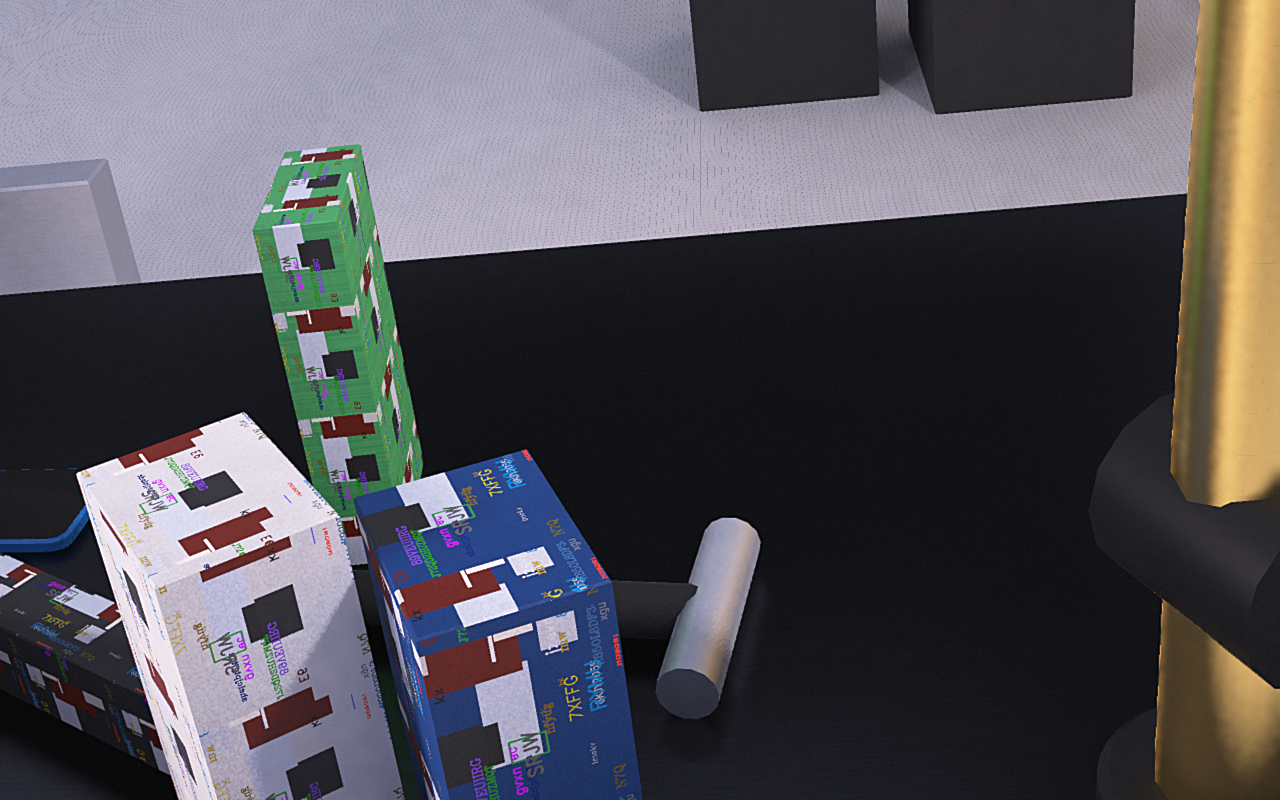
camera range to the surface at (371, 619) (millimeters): 801
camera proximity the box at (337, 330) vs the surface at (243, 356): box at (337, 330)
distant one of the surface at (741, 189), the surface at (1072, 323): surface at (741, 189)
